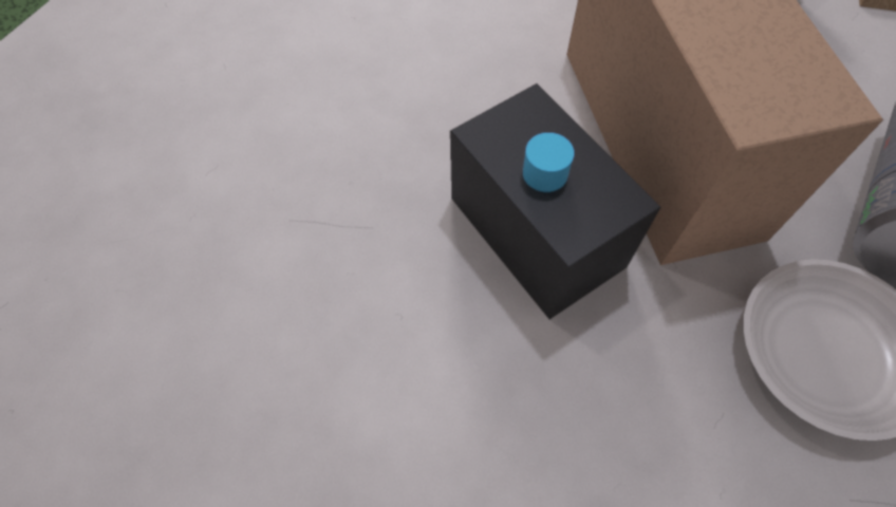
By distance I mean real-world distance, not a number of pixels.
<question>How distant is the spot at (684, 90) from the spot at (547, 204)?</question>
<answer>Approx. 0.08 m</answer>
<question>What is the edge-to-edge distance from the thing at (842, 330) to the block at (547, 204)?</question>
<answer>Approx. 0.06 m</answer>
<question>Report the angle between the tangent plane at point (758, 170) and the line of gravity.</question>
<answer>Approx. 0°</answer>
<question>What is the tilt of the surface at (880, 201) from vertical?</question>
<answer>Approx. 13°</answer>
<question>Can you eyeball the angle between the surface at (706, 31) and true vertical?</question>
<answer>Approx. 90°</answer>
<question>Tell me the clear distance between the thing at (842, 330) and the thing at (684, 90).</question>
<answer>Approx. 0.02 m</answer>
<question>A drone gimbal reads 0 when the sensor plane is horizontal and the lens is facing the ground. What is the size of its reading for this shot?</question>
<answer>Approx. 28°</answer>
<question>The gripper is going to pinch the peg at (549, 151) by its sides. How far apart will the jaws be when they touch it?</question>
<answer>Approx. 0.02 m</answer>
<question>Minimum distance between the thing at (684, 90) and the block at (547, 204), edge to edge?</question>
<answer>Approx. 0.02 m</answer>
